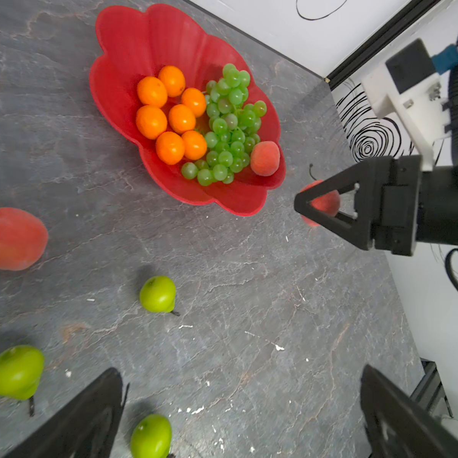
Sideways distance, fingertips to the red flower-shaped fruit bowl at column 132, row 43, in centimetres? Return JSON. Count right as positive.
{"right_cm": -11.8}
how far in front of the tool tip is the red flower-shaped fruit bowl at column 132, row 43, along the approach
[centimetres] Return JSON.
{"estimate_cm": 28.2}
